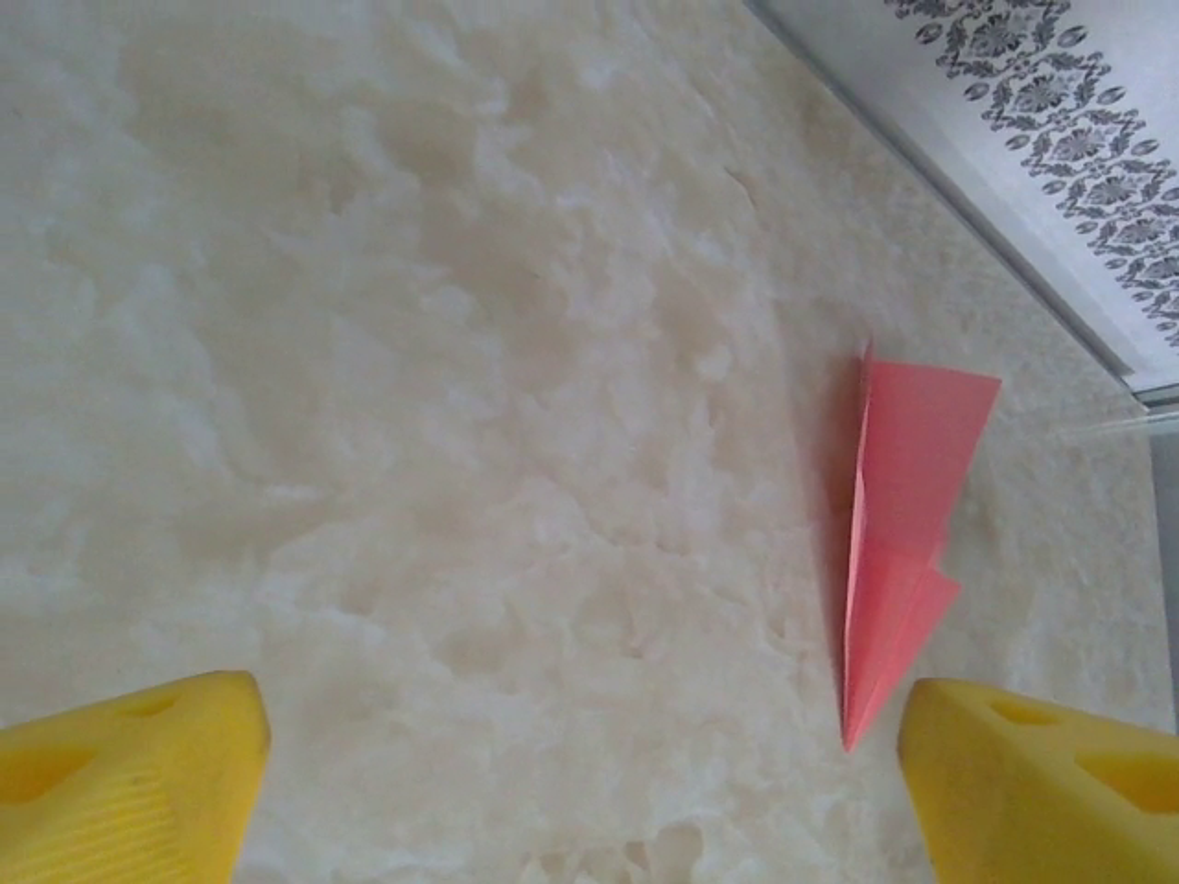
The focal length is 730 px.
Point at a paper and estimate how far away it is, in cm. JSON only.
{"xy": [927, 413], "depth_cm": 35.5}
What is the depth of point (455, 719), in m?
0.228
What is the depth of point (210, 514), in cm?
19.6
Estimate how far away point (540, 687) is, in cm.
24.9
